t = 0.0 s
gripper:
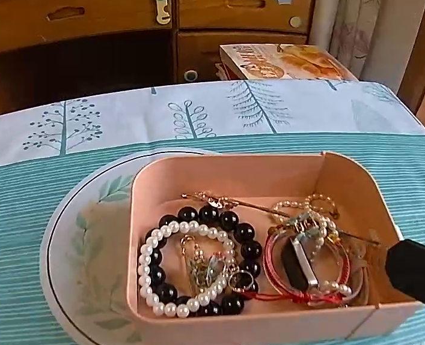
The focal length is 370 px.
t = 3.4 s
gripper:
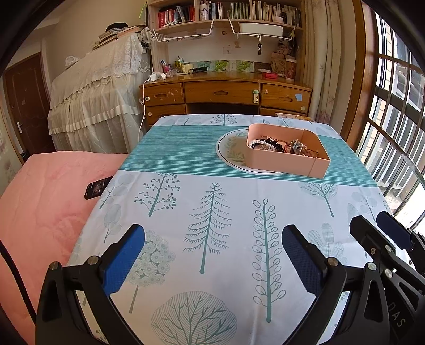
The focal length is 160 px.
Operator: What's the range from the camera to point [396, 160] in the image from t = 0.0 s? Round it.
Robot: 14 in
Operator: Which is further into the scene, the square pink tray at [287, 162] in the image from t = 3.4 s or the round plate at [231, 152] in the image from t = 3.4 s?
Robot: the round plate
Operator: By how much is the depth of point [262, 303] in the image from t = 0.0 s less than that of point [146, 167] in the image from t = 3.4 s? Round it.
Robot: 5 in
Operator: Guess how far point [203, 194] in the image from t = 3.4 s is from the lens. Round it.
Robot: 11 in
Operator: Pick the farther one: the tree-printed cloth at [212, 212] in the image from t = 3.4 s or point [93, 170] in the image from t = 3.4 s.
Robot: point [93, 170] in the image from t = 3.4 s
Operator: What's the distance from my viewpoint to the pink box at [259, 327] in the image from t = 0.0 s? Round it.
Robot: 7 in
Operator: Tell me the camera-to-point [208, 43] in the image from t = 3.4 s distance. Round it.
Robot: 42 in
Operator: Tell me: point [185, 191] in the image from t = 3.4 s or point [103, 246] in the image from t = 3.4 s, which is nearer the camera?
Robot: point [103, 246] in the image from t = 3.4 s
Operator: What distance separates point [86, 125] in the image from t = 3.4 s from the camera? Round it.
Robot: 43 in
